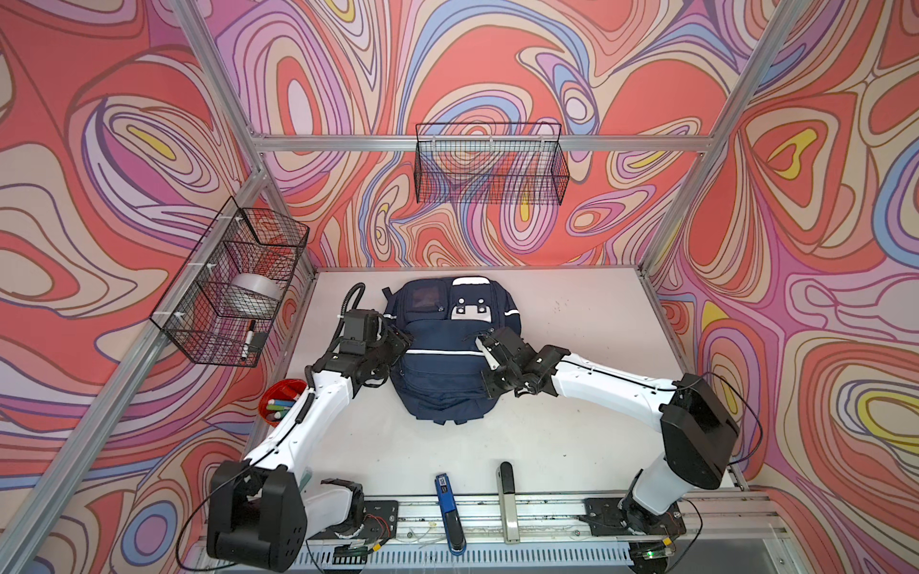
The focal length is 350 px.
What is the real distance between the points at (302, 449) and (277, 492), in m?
0.064
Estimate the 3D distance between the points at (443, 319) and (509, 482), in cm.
43.6
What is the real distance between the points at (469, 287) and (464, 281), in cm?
3.4
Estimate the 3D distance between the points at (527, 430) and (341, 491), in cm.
45.8
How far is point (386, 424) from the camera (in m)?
0.874
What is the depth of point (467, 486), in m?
0.791
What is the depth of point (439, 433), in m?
0.875
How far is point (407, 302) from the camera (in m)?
1.026
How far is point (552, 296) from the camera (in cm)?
113.0
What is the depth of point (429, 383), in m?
0.871
